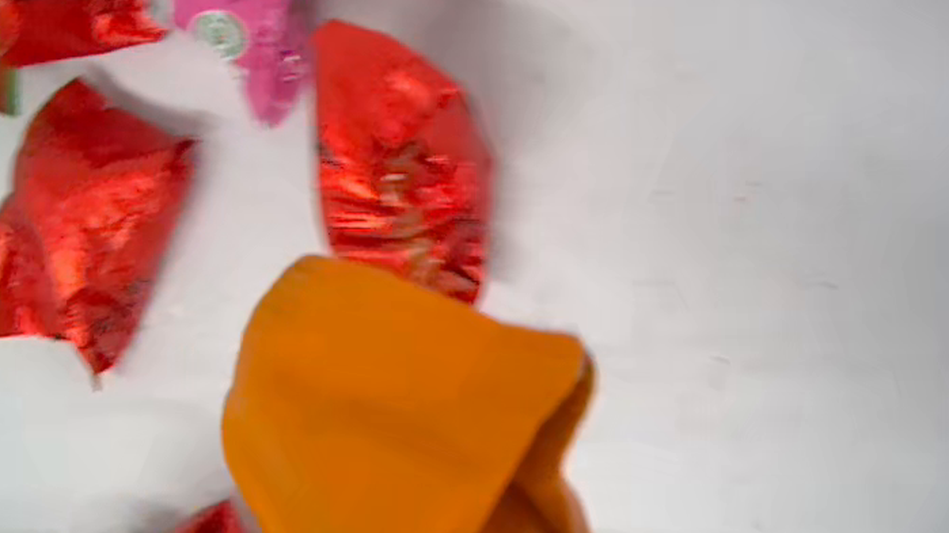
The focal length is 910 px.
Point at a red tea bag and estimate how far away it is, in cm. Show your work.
Location: (98, 167)
Opposite edges: (42, 334), (125, 111)
Apparent span = sqrt((125 - 42)^2 + (334 - 111)^2) = 238 px
True span: about 7.8 cm
Depth = focal length * true span / apparent span = 910 * 7.8 / 238 = 29.8 cm
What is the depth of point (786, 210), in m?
0.244
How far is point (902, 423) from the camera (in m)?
0.236
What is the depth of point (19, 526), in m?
0.341
